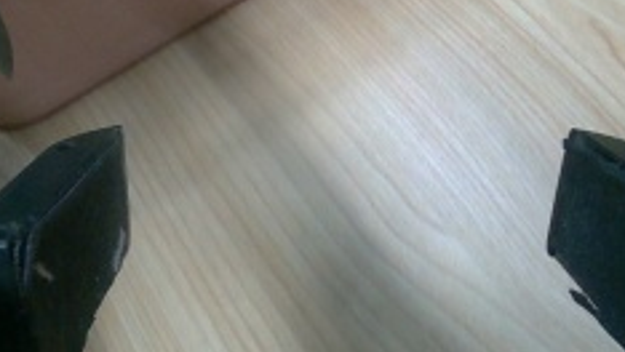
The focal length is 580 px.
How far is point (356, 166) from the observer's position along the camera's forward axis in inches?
7.93

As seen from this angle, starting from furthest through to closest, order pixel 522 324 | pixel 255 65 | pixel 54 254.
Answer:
pixel 255 65 > pixel 522 324 > pixel 54 254

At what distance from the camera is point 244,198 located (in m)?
0.20

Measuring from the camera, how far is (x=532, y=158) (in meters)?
0.19

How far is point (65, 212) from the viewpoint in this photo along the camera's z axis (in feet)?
0.22

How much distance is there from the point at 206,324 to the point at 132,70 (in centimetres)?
11.5

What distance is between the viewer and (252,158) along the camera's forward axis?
0.688 ft

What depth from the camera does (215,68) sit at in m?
0.23

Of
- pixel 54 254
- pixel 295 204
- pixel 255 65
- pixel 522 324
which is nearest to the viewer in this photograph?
pixel 54 254

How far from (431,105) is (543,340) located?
0.278 feet

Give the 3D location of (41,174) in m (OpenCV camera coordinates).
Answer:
(-0.035, 0.000, 0.072)

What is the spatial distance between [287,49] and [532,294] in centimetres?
12.7

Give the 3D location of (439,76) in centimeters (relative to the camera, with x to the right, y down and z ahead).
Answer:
(4.6, -3.7, 21.4)

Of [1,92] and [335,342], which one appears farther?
[1,92]

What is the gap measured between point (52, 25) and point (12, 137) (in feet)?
0.20

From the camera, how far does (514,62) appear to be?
21.2cm

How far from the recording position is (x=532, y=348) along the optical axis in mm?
167

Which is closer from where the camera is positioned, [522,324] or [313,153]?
[522,324]

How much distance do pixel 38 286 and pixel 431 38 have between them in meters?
0.19

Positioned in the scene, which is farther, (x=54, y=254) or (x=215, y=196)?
(x=215, y=196)

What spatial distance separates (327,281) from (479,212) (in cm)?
5.3

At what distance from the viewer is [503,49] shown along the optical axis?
0.21m

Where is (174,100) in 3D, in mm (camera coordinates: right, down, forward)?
(-55, -30, 228)
